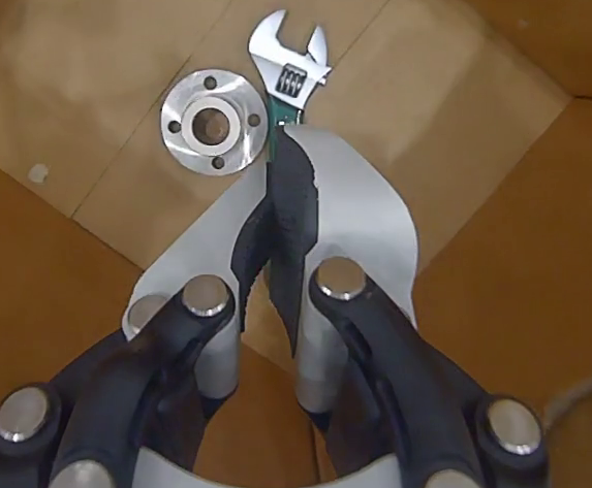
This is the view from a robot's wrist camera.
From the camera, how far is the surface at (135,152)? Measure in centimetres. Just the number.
26.4
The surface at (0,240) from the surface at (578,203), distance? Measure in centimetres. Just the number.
25.5
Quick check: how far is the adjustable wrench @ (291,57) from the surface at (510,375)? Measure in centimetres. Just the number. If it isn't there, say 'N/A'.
17.2
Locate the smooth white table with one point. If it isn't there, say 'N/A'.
N/A
